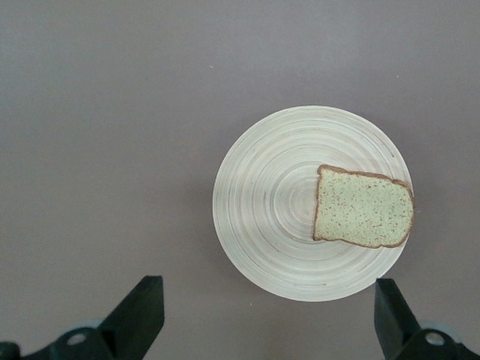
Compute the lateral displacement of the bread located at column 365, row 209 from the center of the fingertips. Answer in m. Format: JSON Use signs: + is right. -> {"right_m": 0.115}
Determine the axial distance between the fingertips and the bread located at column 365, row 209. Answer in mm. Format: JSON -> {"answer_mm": 351}
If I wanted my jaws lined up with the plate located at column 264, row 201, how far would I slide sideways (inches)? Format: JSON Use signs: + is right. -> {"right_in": -1.3}
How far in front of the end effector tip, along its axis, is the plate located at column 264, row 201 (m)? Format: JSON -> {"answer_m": 0.386}
